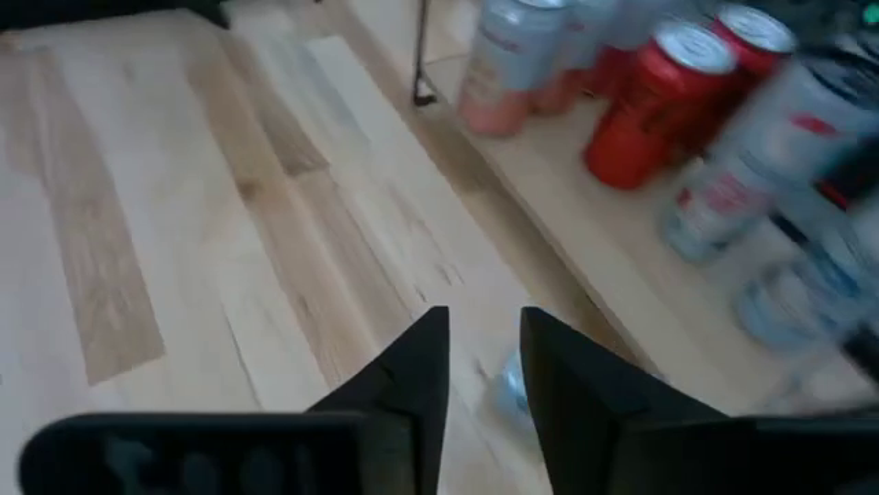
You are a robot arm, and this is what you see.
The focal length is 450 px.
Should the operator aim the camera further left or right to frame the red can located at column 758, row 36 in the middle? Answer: right
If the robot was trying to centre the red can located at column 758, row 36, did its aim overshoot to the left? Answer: yes
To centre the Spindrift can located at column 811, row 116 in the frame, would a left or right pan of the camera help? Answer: right
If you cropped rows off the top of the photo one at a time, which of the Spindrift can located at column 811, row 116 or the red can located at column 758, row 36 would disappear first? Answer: the red can
